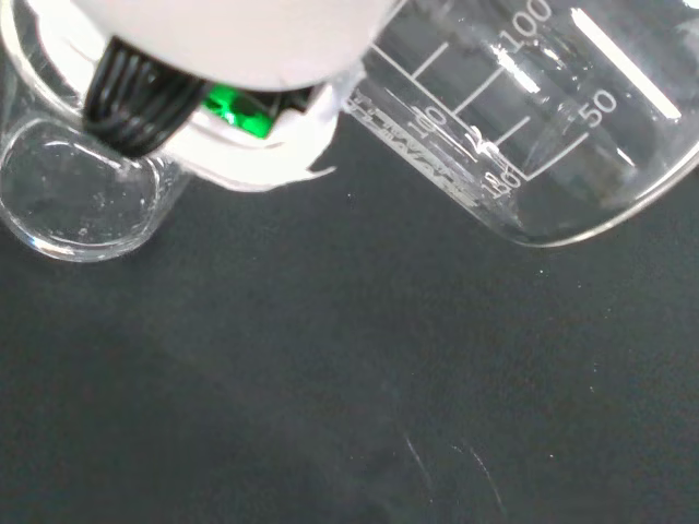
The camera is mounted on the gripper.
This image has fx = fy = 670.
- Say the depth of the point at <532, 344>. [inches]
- 14.0 in
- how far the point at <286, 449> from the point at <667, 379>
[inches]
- 10.1 in
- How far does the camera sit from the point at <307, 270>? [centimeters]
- 30.0 cm
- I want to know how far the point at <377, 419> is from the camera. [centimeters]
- 29.2 cm
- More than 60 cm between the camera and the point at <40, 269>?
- no
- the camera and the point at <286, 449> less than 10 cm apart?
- no
